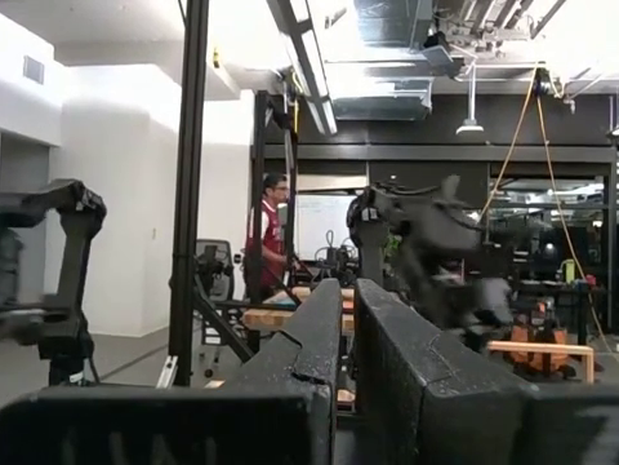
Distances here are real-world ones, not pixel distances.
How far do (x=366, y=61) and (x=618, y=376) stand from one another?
10.907ft

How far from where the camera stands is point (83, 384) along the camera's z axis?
848 mm

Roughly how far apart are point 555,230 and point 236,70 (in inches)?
148.07

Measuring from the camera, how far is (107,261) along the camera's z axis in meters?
4.146

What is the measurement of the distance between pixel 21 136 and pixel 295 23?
2.799 m

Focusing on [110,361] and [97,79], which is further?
[97,79]

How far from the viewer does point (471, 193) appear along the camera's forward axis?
4640 millimetres

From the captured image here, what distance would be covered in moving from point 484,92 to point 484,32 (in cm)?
127.2

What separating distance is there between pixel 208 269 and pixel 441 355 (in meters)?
2.265

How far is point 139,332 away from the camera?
13.307ft

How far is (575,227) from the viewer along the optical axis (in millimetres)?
4449

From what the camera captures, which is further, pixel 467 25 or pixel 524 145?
pixel 524 145

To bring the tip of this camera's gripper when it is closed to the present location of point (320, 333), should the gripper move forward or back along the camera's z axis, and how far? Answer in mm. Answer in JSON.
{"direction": "back", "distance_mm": 34}

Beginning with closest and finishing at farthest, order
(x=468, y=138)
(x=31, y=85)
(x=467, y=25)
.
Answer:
(x=467, y=25), (x=31, y=85), (x=468, y=138)

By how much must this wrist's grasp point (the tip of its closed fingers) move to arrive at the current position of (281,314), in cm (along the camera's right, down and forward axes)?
(-13.7, 35.2, 180.4)

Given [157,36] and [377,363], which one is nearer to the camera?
[377,363]

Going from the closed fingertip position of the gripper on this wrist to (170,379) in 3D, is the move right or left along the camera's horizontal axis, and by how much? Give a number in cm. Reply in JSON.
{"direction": "left", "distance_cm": 26.7}

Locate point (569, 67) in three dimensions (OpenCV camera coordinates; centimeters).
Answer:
(253.5, -160.2, 403.0)

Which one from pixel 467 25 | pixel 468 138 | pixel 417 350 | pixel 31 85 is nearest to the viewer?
pixel 417 350

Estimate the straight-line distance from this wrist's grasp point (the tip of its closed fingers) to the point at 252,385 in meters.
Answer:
0.057

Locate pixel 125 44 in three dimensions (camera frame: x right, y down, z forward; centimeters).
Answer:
(-174.2, -178.0, 399.0)

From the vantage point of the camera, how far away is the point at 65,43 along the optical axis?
4.034 meters

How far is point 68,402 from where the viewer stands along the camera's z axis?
0.117 feet

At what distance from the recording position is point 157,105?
418.5 cm

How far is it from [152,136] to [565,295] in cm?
418.4

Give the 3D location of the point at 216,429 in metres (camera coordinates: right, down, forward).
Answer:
(-0.008, 0.017, 0.037)

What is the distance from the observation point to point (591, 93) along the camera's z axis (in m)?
4.458
